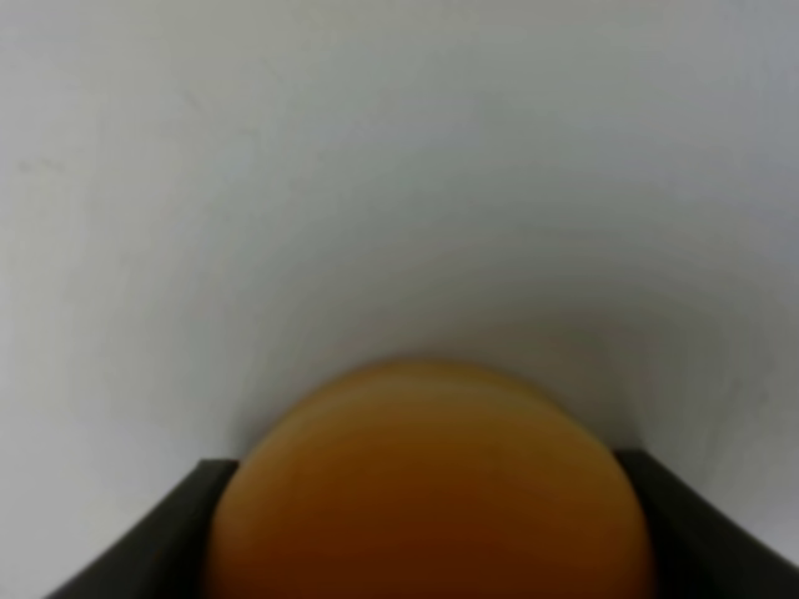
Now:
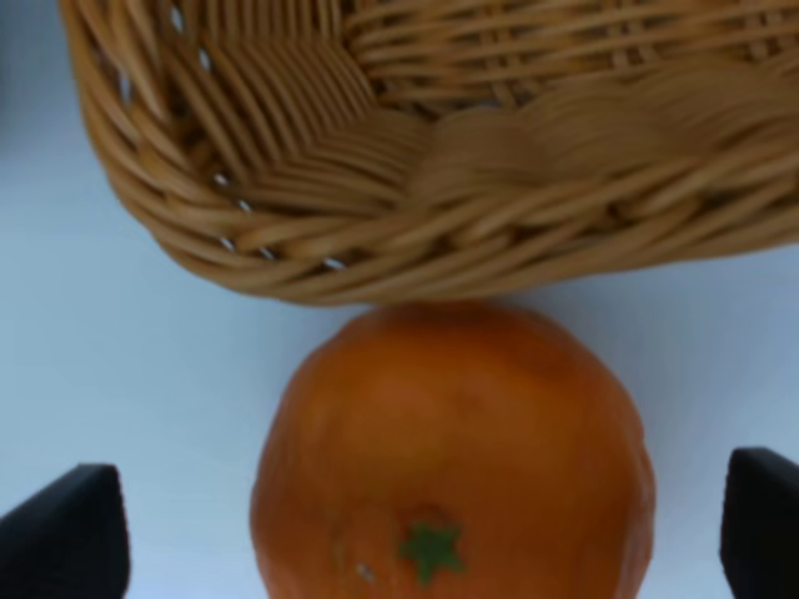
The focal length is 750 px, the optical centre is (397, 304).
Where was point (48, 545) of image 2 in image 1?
on the gripper
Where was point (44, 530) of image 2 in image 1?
on the gripper
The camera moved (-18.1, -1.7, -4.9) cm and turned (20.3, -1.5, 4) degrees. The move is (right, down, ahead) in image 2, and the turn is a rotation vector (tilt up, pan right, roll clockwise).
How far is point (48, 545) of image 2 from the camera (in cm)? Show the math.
Same point in image 1: it moves with the camera, so can't triangulate
Depth by eye: about 9.7 cm
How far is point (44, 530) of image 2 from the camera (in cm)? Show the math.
Same point in image 1: it moves with the camera, so can't triangulate
Depth by eye: about 9.6 cm
